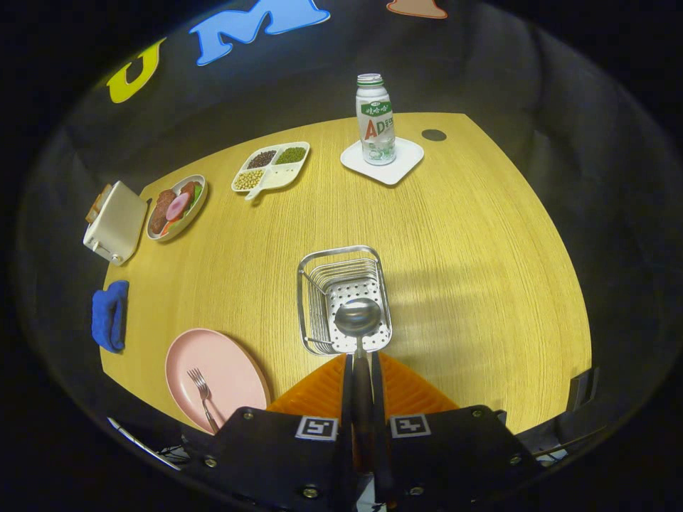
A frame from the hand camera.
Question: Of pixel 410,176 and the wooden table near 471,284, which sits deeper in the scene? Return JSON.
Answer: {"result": "pixel 410,176"}

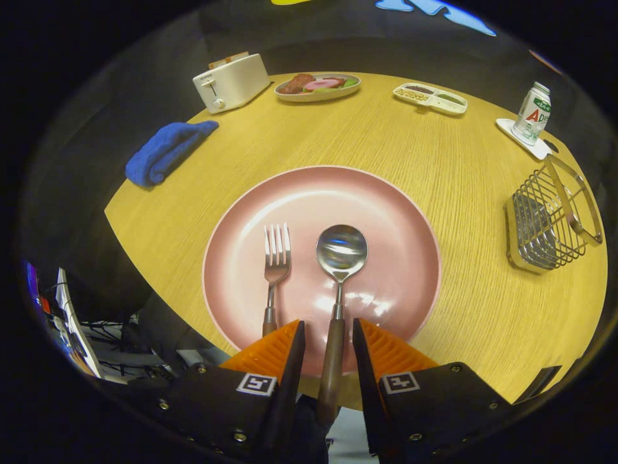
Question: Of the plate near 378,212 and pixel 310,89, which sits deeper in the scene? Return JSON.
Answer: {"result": "pixel 310,89"}

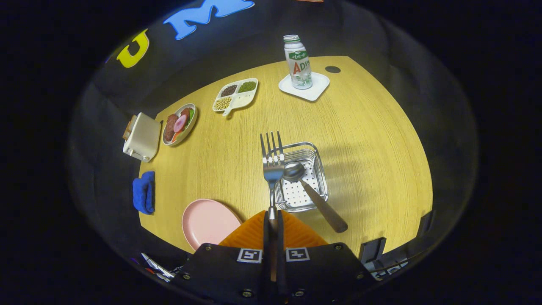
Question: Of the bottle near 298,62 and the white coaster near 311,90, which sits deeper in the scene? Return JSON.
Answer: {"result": "white coaster"}

